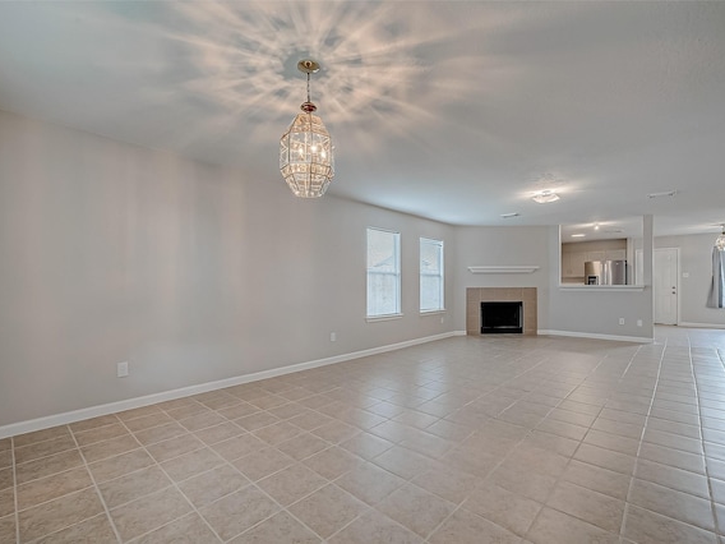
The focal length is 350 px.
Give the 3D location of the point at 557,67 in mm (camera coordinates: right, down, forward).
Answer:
(1129, -1185, 1984)

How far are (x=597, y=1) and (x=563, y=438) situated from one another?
2688mm

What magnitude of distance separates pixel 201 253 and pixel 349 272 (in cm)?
215

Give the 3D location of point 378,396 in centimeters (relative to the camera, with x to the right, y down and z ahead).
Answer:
(17, 126, 352)

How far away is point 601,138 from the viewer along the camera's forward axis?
295 centimetres

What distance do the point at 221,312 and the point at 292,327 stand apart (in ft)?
3.17

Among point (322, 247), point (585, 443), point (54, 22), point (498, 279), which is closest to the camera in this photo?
point (54, 22)

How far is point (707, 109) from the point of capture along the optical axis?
7.94 feet

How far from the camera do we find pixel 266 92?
236 centimetres

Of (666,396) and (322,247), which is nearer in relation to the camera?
(666,396)

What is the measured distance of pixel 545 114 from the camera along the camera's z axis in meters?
2.55

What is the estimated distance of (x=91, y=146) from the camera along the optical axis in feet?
10.1

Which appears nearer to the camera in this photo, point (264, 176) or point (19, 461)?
point (19, 461)

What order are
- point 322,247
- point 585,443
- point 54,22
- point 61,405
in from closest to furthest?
point 54,22, point 585,443, point 61,405, point 322,247

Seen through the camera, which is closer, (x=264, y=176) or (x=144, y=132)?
(x=144, y=132)

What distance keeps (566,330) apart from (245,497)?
7.44 m

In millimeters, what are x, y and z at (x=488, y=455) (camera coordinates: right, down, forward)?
(851, 1236, 2325)

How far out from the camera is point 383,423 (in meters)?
2.87

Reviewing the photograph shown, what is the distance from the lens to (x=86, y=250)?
9.95ft

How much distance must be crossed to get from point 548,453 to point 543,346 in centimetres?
429

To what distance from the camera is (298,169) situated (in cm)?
212

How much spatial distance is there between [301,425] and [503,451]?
5.04 feet

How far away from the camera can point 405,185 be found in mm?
4471
